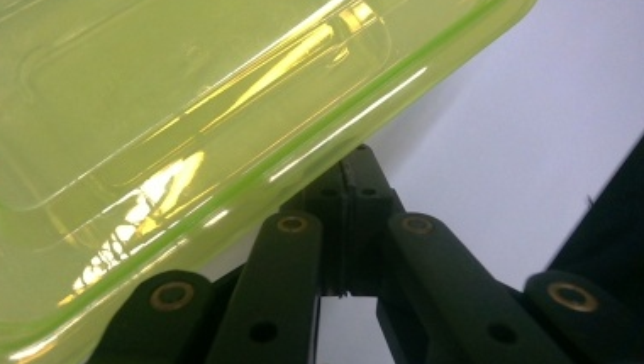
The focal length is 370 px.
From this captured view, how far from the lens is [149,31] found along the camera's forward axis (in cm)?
11.9

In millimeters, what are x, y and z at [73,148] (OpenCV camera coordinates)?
(-80, -11, 115)

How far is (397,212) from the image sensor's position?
0.09 meters

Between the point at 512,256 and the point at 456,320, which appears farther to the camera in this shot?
the point at 512,256

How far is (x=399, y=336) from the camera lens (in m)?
0.07

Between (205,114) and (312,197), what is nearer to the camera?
(312,197)

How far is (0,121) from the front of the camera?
110 millimetres

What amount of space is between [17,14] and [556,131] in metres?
0.20

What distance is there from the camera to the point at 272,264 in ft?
0.21

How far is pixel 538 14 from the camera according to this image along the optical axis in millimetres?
156

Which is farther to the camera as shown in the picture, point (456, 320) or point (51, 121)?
point (51, 121)

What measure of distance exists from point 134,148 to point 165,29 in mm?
41

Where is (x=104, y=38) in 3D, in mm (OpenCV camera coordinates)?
(-71, -47, 115)

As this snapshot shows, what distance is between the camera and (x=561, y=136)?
0.15 m

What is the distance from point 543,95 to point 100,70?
0.550 ft

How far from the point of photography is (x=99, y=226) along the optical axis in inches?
4.53

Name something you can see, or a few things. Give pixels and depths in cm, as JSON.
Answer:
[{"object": "green container", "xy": [161, 127], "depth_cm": 12.2}]
